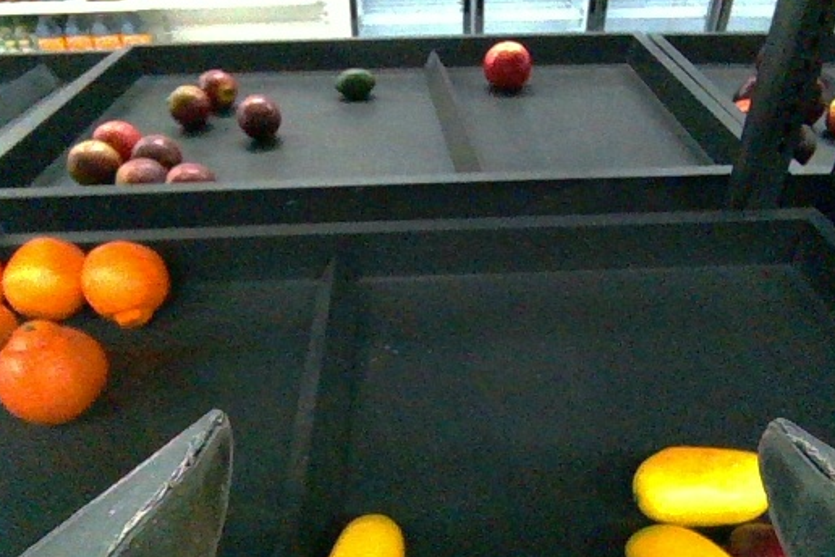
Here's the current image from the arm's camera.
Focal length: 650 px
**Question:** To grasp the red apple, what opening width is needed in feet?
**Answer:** 0.3

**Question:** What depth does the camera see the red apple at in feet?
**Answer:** 4.4

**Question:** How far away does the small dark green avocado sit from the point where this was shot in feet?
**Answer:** 4.4

